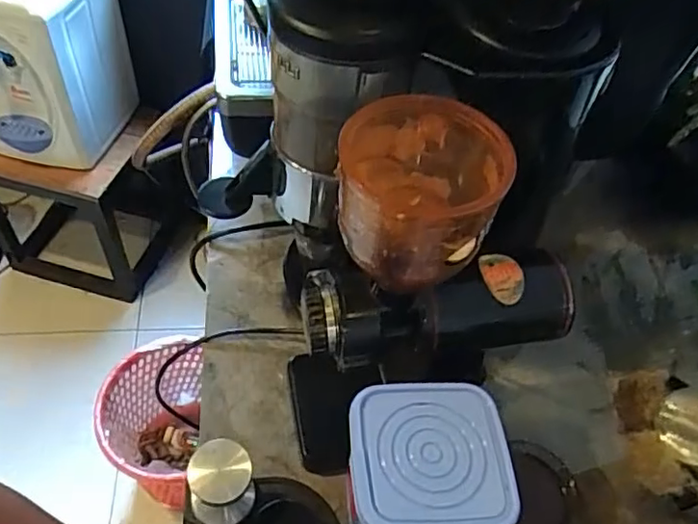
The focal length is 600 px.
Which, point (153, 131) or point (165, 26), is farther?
point (165, 26)

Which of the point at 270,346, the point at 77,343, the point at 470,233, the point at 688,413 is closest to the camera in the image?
the point at 470,233

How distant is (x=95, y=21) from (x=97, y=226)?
67.4 centimetres

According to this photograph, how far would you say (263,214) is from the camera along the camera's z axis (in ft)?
2.670

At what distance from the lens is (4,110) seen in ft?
4.409

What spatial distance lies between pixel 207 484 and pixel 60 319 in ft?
4.687

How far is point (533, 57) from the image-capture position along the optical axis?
0.444 metres

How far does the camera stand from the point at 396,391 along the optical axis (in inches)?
17.15

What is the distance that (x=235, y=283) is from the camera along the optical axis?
71.6 cm

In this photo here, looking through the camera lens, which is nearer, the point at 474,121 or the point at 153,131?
the point at 474,121

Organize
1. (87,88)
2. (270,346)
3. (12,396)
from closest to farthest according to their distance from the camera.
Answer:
(270,346), (87,88), (12,396)

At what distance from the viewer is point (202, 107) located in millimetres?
924

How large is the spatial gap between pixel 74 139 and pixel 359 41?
1.172 m

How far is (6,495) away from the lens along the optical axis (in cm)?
39.0

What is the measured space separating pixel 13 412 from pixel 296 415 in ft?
3.928

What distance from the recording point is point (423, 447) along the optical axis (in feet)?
1.353

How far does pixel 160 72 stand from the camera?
4.846 ft

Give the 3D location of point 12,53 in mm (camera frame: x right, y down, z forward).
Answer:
(-689, -426, 1206)

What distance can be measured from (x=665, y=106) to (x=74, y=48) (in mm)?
1118

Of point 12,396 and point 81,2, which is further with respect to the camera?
point 12,396

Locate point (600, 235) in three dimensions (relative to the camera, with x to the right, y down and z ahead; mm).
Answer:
(329, -35, 805)

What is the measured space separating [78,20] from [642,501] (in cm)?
130.5

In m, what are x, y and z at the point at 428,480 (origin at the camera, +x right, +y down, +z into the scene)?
(0.053, 0.144, 0.401)
